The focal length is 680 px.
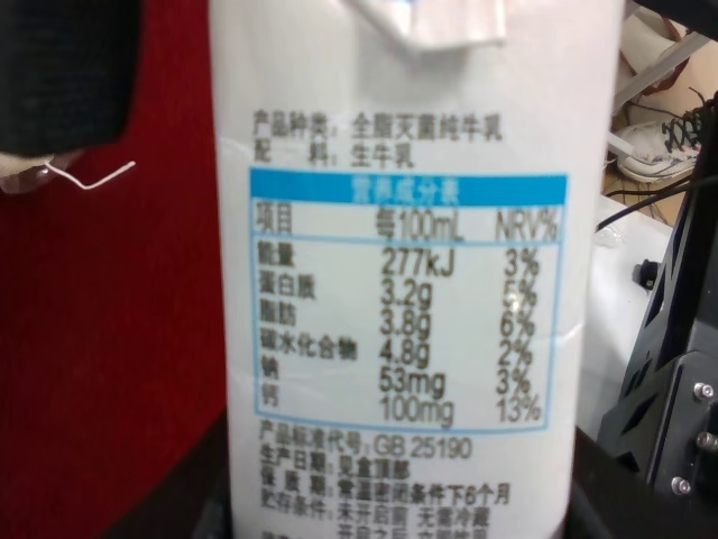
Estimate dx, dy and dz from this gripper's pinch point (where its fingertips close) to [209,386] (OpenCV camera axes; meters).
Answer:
(-0.083, 0.032, 0.235)

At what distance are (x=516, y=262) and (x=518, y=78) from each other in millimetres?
18

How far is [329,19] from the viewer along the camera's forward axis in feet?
0.215

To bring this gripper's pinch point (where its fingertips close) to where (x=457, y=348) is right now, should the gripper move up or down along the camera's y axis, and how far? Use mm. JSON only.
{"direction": "up", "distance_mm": 20}

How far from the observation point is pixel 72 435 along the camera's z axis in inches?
13.13

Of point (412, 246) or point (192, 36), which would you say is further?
point (192, 36)

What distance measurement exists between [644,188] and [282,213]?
5.423 feet

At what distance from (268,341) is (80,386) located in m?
0.300

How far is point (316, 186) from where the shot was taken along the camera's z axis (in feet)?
0.223

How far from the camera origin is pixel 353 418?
72 millimetres

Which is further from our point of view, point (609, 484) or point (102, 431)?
point (102, 431)

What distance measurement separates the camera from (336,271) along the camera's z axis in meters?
0.069

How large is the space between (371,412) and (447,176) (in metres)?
0.025

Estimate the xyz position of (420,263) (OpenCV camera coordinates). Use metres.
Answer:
(0.006, -0.001, 0.068)

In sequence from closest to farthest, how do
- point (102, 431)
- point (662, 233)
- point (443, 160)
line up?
point (443, 160)
point (102, 431)
point (662, 233)

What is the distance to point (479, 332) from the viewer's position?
0.070 m

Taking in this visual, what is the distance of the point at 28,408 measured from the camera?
13.03 inches

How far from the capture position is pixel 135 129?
375 millimetres

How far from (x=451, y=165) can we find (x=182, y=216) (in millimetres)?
323

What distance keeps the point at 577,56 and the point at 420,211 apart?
0.069 ft

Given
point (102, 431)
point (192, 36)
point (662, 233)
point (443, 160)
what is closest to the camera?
point (443, 160)

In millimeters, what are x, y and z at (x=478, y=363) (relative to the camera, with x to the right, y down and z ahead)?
(12, 9, 70)

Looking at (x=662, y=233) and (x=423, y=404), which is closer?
(x=423, y=404)

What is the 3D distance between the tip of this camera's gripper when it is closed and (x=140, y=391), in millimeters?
255

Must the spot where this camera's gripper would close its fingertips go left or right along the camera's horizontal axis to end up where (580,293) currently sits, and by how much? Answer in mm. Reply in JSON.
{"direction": "right", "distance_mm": 19}

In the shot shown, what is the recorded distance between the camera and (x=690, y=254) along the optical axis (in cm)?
47.1

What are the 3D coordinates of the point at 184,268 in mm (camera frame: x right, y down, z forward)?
(-95, -1, 365)
